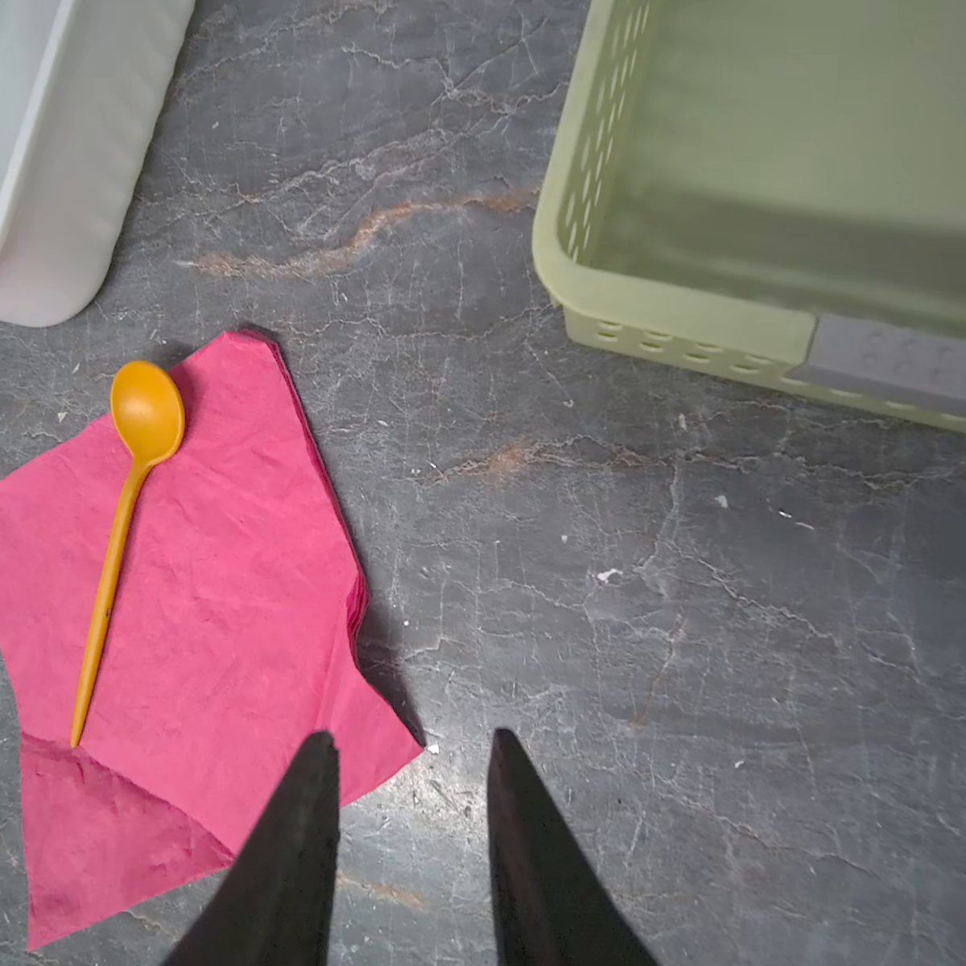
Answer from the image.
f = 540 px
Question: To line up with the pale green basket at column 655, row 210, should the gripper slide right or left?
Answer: Right.

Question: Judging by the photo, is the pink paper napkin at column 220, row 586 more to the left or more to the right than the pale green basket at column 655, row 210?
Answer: Left.

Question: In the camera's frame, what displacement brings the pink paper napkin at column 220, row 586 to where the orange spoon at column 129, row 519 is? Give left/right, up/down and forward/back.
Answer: 47 millimeters to the left, 27 millimeters up and 11 millimeters forward.

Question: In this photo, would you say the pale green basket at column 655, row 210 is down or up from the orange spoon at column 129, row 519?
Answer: Up.

